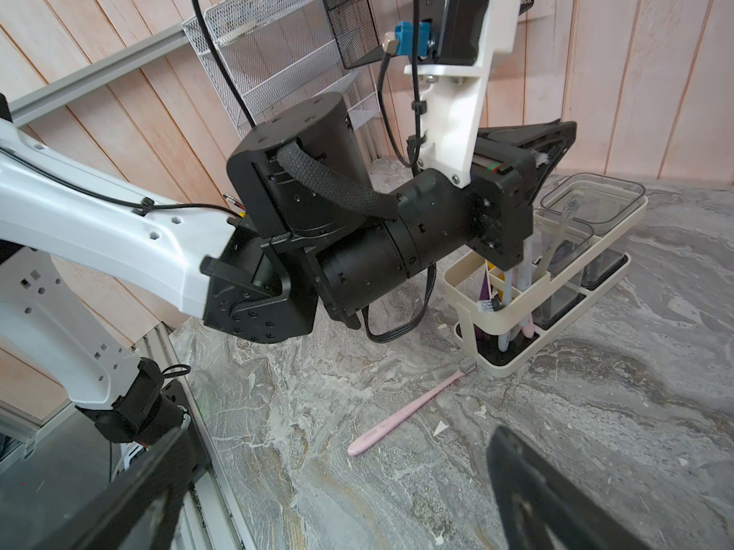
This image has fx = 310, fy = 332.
Input: Distance from the toothbrush @ [404, 411] to the holder @ [519, 295] in inches?
Output: It comes to 7.3 inches.
Input: Camera-wise, the toothbrush @ [404, 411] or the holder @ [519, 295], which is closer?
Output: Looks like the holder.
Input: closer to camera: point [430, 428] or point [301, 206]?
Output: Point [301, 206] is closer to the camera.
Input: What's the z-distance of point [517, 528] from the camera in inches?
Output: Roughly 3.6 inches.
